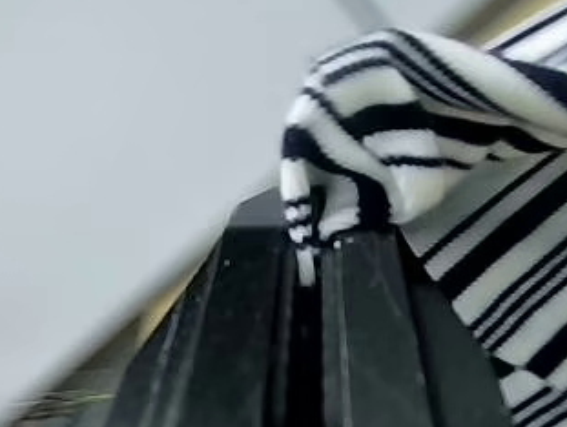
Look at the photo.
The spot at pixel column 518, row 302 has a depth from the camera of 10 cm.
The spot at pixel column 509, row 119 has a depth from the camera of 8 cm.
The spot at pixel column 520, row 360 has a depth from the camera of 10 cm.
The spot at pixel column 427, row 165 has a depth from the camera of 8 cm.
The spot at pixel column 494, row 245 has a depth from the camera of 10 cm.
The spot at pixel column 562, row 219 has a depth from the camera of 9 cm.
